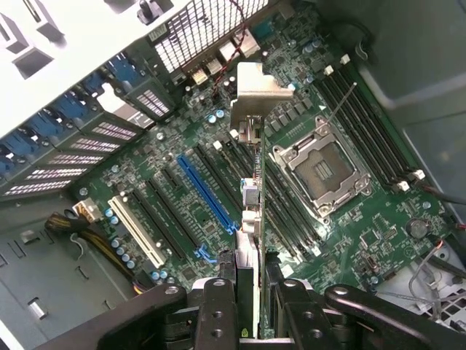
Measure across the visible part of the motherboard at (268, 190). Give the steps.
True size ≈ 30.6 cm
Endpoints: (151, 278), (380, 108)
Apparent size = √((380 − 151)² + (278 − 108)²) = 285 px
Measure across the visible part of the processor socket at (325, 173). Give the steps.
True size ≈ 8.3 cm
Endpoints: (302, 138), (345, 202)
Apparent size = √((345 − 302)² + (202 − 138)²) = 77 px
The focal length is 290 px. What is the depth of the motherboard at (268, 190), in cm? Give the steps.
Distance from the camera = focal length × true size ÷ apparent size = 290 × 30.6 ÷ 285 = 31.1 cm
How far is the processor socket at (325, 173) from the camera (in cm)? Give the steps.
Distance from the camera = focal length × true size ÷ apparent size = 290 × 8.3 ÷ 77 = 31.3 cm
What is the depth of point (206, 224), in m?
0.31
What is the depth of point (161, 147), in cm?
30.2
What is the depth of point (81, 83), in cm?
18.3
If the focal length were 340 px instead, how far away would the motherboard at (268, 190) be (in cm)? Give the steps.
Distance from the camera = focal length × true size ÷ apparent size = 340 × 30.6 ÷ 285 = 36.5 cm
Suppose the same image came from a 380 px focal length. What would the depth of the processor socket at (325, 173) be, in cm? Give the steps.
Distance from the camera = focal length × true size ÷ apparent size = 380 × 8.3 ÷ 77 = 41.0 cm
